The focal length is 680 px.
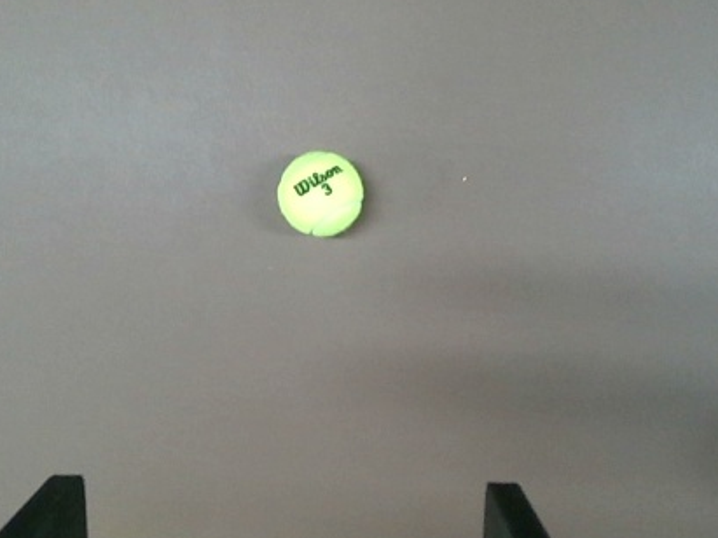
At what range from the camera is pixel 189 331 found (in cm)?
59.5

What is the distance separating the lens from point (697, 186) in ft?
1.929

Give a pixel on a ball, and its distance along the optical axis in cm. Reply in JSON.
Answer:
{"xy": [324, 194], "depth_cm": 52.2}

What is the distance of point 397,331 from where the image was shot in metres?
0.598

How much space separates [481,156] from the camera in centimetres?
58.3

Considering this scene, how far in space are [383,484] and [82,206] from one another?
364 mm

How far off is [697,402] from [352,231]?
1.115ft

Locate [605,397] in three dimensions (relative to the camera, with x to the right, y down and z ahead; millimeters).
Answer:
(216, 113, 606)

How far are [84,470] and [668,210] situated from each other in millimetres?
567

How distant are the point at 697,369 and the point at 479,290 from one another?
205mm

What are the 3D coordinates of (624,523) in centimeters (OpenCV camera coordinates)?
(23.8, 22.8, 61.8)

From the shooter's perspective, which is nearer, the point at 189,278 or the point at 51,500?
the point at 51,500

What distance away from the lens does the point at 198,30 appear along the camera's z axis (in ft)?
1.867

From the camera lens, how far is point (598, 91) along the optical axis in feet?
1.898

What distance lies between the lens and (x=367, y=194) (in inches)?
23.03

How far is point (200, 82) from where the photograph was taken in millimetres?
574

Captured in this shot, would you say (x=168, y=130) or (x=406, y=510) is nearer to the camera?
(x=168, y=130)
